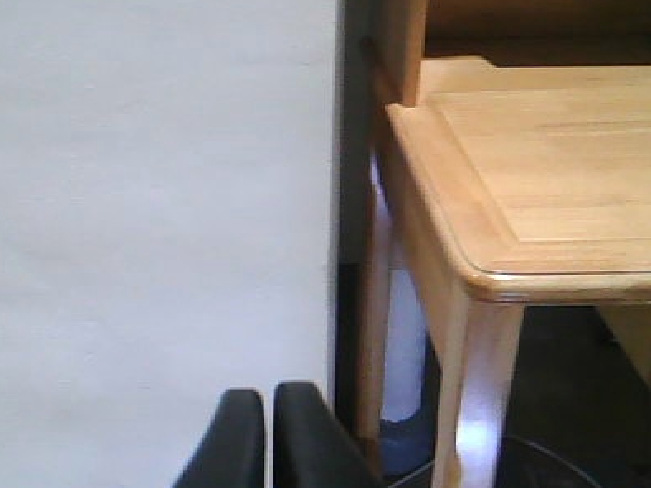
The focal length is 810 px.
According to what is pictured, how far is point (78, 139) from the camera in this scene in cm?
76.1

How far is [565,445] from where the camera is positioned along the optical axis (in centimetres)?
145.4

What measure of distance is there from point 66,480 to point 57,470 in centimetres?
2.0

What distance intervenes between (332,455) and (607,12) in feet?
3.220

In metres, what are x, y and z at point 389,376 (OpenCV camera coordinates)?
(0.099, 0.207, 1.294)

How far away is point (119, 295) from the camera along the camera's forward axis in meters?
0.855

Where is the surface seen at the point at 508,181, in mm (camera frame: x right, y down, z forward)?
(140, -48, 646)

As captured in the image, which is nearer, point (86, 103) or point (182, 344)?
point (86, 103)

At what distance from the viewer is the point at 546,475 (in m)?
1.394

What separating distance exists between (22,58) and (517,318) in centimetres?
47.9

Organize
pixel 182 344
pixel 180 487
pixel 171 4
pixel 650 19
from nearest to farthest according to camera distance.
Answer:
pixel 180 487, pixel 171 4, pixel 182 344, pixel 650 19

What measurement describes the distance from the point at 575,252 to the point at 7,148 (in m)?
0.517

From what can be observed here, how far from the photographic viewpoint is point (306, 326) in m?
0.896

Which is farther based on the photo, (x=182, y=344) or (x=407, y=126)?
(x=182, y=344)

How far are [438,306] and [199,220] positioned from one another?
0.950 ft

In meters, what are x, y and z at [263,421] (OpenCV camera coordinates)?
(-0.008, 0.023, 0.107)

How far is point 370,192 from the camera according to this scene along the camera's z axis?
0.977 metres

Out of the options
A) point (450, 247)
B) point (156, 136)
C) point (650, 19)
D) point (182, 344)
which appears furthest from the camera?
point (650, 19)

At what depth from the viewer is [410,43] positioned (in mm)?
751

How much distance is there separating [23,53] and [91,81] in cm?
6.3

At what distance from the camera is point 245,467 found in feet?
0.293

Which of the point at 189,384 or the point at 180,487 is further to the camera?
the point at 189,384

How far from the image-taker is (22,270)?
829 mm
